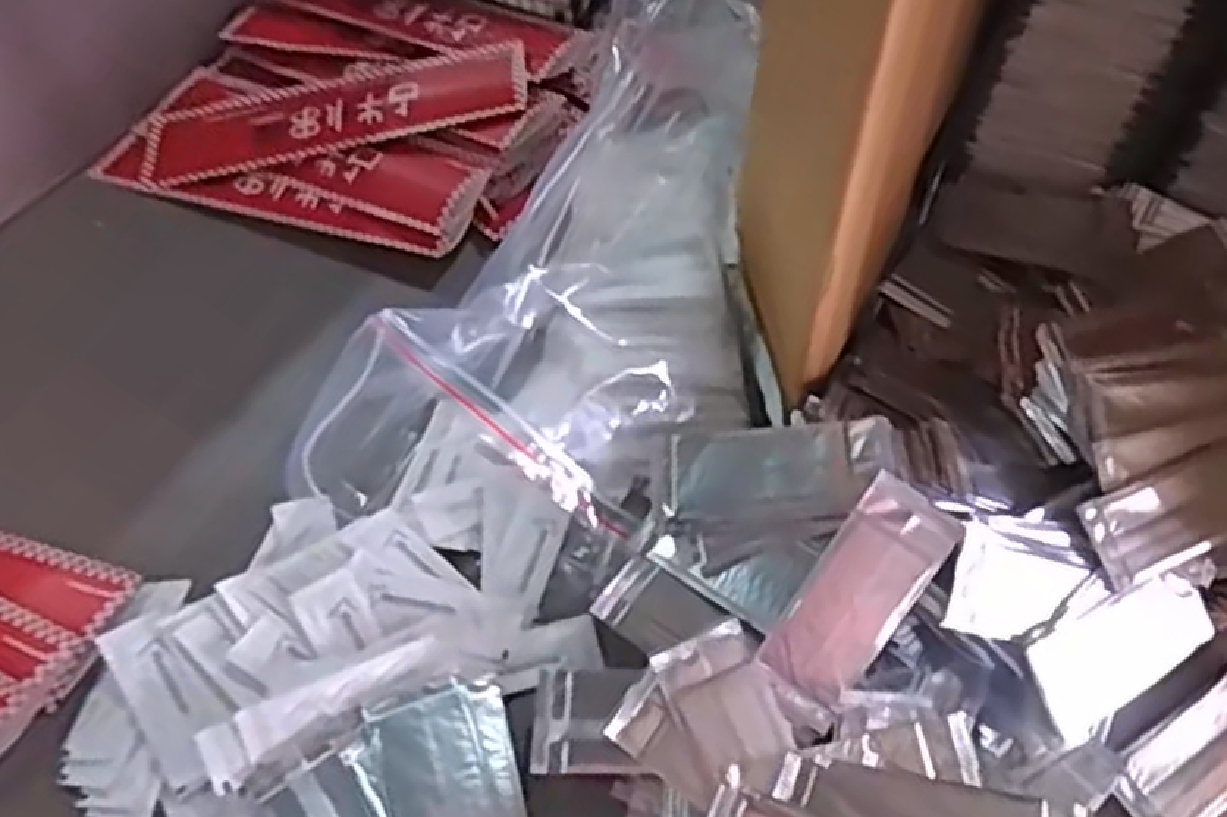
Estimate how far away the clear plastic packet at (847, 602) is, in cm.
51.6
